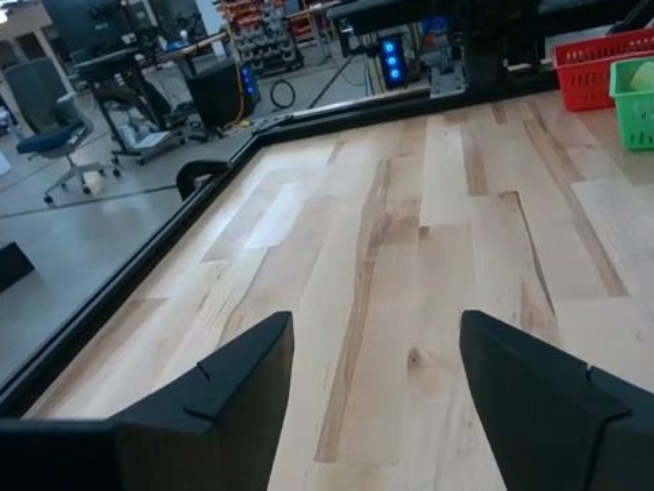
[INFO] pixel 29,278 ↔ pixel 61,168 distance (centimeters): 260
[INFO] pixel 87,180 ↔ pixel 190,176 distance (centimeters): 421
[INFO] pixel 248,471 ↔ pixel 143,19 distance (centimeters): 447
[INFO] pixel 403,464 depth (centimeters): 20
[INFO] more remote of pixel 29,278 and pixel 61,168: pixel 61,168
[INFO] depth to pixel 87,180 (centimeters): 425
